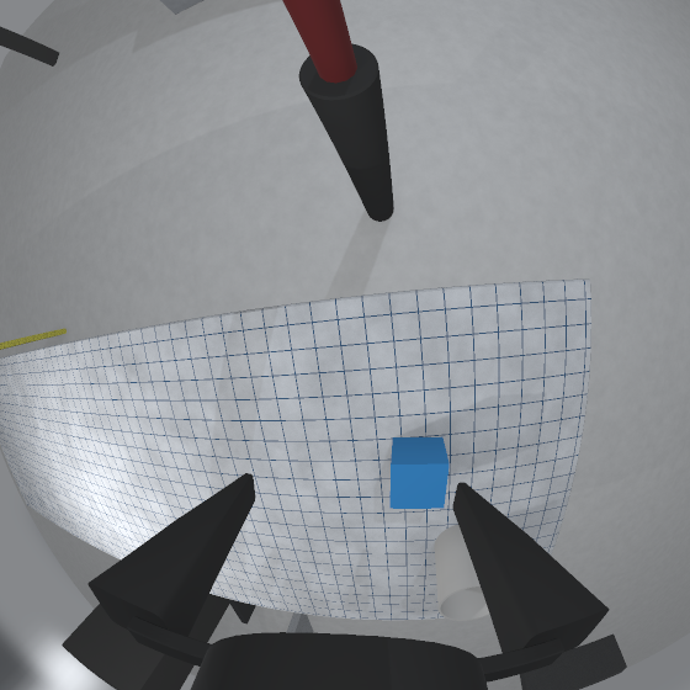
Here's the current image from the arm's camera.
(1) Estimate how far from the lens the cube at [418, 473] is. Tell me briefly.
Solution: 11.4 in or so.
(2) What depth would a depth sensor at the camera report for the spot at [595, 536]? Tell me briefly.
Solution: 41.4 in from the camera.
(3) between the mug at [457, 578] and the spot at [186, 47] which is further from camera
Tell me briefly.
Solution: Probably the spot at [186, 47].
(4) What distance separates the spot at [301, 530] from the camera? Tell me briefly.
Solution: Close to 15.7 in.
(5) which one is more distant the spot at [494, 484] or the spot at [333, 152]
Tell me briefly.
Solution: The spot at [333, 152], I'd say.
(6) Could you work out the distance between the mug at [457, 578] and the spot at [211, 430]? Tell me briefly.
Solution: Somewhere around 14.0 in.
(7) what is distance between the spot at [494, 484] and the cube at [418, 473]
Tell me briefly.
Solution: Best guess: 5.2 in.
